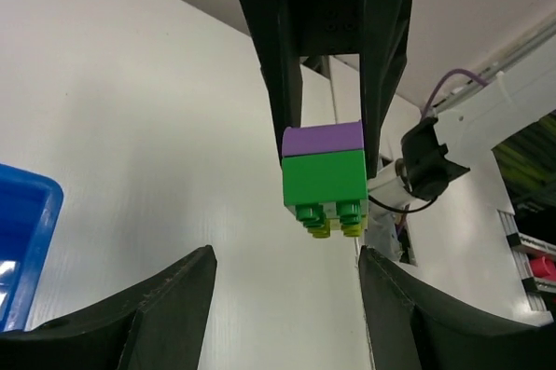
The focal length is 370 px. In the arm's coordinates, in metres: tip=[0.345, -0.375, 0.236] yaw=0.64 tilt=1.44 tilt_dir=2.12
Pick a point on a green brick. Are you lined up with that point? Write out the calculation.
Green brick: pixel (324, 177)
Where the gripper would land if lowered straight down: (149, 348)
Offset right in the picture ≈ -0.003 m
Offset up in the picture ≈ 0.018 m
Picture right, in the arm's axes = (cos(yaw), sin(yaw)) = (cos(0.64), sin(0.64)) = (0.802, 0.597)
Picture up, in the arm's axes = (-sin(yaw), cos(yaw)) = (-0.597, 0.802)
Move = offset right * picture right + offset up * picture up = -0.003 * (0.802, 0.597) + 0.018 * (-0.597, 0.802) = (-0.013, 0.013) m
New position = tip + move = (0.345, -0.375) + (-0.013, 0.013) = (0.332, -0.362) m
Length of the move = sqrt((-0.013)^2 + 0.013^2) = 0.018 m
Lined up (within 0.02 m)? 0.018 < 0.02, so yes
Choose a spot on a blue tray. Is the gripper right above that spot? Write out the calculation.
Blue tray: pixel (30, 196)
Where the gripper would land if lowered straight down: (149, 348)
Offset right in the picture ≈ -0.111 m
Offset up in the picture ≈ 0.075 m
Picture right, in the arm's axes = (cos(yaw), sin(yaw)) = (cos(0.64), sin(0.64)) = (0.802, 0.597)
Picture up, in the arm's axes = (-sin(yaw), cos(yaw)) = (-0.597, 0.802)
Move = offset right * picture right + offset up * picture up = -0.111 * (0.802, 0.597) + 0.075 * (-0.597, 0.802) = (-0.134, -0.006) m
New position = tip + move = (0.345, -0.375) + (-0.134, -0.006) = (0.211, -0.381) m
Length of the move = sqrt((-0.134)^2 + (-0.006)^2) = 0.134 m
Lined up (within 0.02 m)? 0.134 >= 0.02, so no
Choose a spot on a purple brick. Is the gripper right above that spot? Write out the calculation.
Purple brick: pixel (340, 136)
Where the gripper would land if lowered straight down: (149, 348)
Offset right in the picture ≈ 0.002 m
Offset up in the picture ≈ 0.037 m
Picture right, in the arm's axes = (cos(yaw), sin(yaw)) = (cos(0.64), sin(0.64)) = (0.802, 0.597)
Picture up, in the arm's axes = (-sin(yaw), cos(yaw)) = (-0.597, 0.802)
Move = offset right * picture right + offset up * picture up = 0.002 * (0.802, 0.597) + 0.037 * (-0.597, 0.802) = (-0.020, 0.031) m
New position = tip + move = (0.345, -0.375) + (-0.020, 0.031) = (0.325, -0.344) m
Length of the move = sqrt((-0.020)^2 + 0.031^2) = 0.037 m
Lined up (within 0.02 m)? 0.037 >= 0.02, so no
